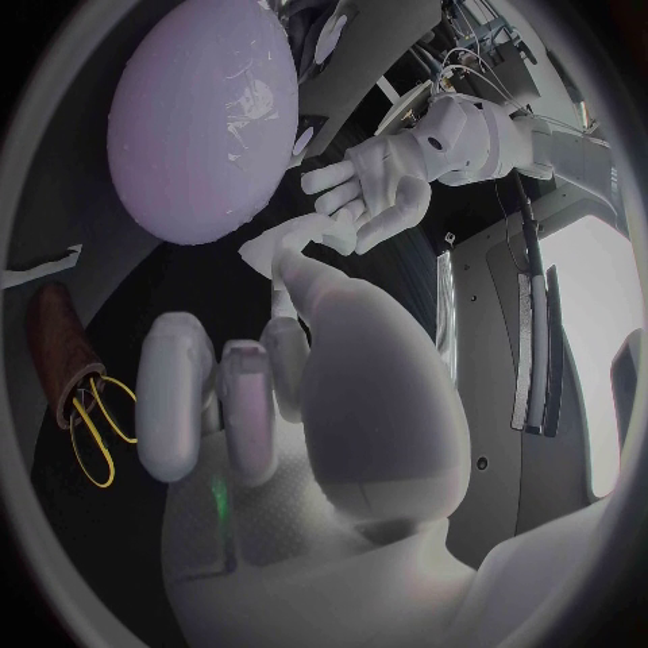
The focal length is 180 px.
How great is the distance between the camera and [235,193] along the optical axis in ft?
0.338

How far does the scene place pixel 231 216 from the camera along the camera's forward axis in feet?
0.385

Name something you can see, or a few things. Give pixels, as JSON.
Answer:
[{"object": "brown cylindrical holder", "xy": [57, 344]}, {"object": "mask", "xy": [277, 249]}, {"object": "yellow-handled scissors", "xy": [99, 438]}]

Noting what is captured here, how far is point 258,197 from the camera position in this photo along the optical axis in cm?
12.2

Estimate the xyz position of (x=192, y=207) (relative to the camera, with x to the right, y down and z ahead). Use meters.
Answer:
(-0.083, -0.061, 0.092)

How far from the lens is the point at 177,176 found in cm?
7.2

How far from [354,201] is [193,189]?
20.3 cm

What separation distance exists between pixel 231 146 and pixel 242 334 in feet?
1.996

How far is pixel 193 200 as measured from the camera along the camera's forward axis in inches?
3.50

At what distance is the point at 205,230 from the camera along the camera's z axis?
114mm

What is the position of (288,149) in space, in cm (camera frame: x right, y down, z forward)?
(-2.4, -10.7, 11.4)

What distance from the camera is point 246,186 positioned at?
0.344 ft

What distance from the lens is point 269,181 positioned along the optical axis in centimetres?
11.8
